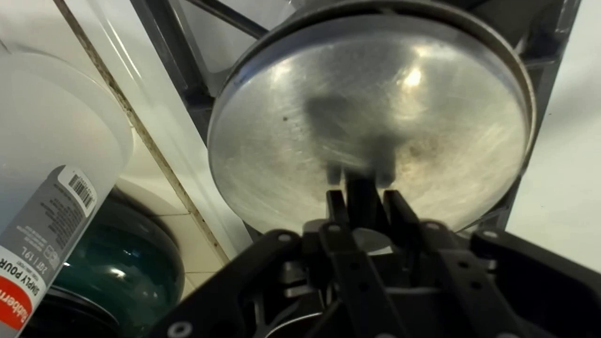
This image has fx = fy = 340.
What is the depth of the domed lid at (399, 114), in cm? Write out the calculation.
True size: about 13.8 cm
Endpoints: (211, 117), (536, 113)
Size in the image = sqrt((536 - 211)^2 + (117 - 113)^2) = 325 px
Depth = focal length * true size / size in the image = 340 * 13.8 / 325 = 14.4 cm
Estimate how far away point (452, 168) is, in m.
0.16
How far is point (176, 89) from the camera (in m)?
0.26
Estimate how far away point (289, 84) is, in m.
0.13
